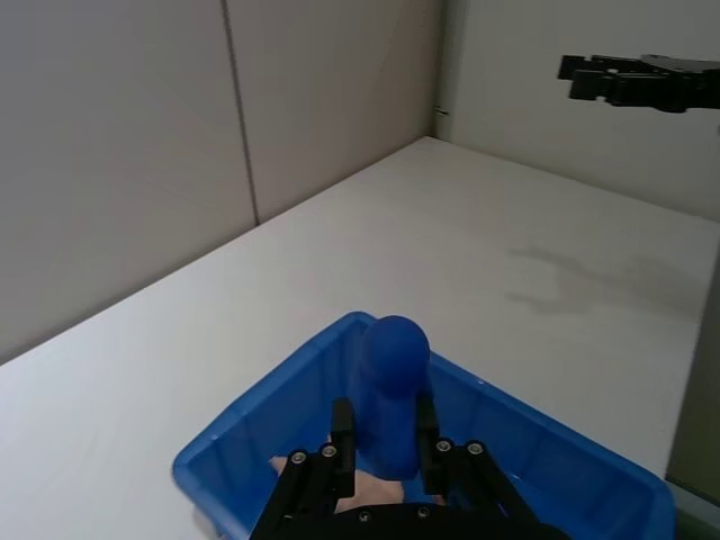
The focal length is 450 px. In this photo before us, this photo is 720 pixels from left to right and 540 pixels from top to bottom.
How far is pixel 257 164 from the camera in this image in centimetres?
55.7

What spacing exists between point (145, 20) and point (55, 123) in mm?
119

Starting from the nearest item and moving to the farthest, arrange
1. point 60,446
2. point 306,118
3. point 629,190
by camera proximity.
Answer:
point 60,446 < point 306,118 < point 629,190

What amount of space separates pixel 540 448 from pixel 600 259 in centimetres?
34.2

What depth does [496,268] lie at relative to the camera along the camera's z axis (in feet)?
1.744

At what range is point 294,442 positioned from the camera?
0.335 m

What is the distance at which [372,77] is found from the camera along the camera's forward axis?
2.174 ft

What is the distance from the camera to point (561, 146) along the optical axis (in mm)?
709

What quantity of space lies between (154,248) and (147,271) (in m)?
0.028

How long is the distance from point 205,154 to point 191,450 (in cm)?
33.8

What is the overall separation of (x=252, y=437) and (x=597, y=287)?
41.4 centimetres

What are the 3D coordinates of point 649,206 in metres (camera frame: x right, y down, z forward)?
(0.432, -0.086, 0.660)

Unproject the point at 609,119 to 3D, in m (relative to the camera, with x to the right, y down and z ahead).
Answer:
(0.366, -0.212, 0.650)

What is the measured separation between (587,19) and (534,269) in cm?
37.0

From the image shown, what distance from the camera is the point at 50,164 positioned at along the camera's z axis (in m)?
0.371

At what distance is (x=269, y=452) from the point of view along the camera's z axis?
31.8 cm

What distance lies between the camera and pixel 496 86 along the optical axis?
2.386 ft

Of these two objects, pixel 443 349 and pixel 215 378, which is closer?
pixel 215 378

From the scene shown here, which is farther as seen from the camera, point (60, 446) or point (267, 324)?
point (267, 324)

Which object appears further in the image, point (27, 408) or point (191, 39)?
point (191, 39)

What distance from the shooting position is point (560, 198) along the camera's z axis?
0.673 m

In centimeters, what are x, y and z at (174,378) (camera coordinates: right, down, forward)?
(-16.3, 10.0, 38.4)

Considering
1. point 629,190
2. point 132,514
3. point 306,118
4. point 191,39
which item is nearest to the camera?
point 132,514
